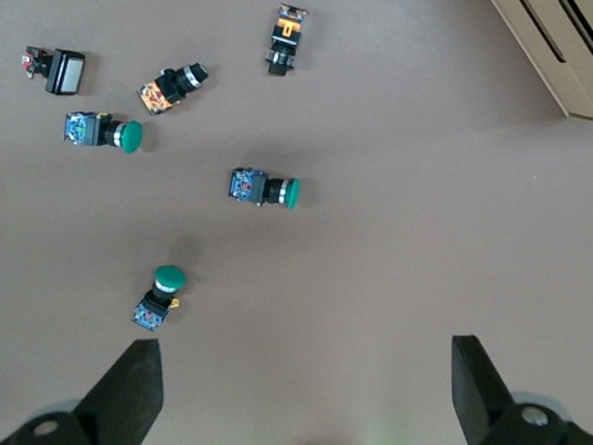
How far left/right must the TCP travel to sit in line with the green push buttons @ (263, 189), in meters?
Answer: left: 0.075
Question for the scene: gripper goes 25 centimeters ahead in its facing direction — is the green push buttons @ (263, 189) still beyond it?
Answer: yep
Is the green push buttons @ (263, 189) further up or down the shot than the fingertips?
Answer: up
